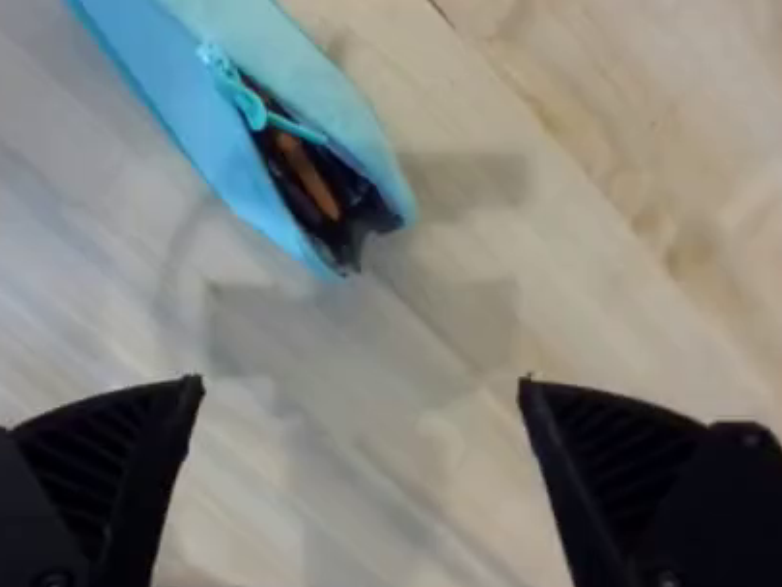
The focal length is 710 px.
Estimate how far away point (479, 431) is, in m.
0.478
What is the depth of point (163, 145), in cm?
41.2
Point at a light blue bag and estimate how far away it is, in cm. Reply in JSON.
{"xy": [265, 114], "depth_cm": 31.0}
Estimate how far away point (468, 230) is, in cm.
44.4
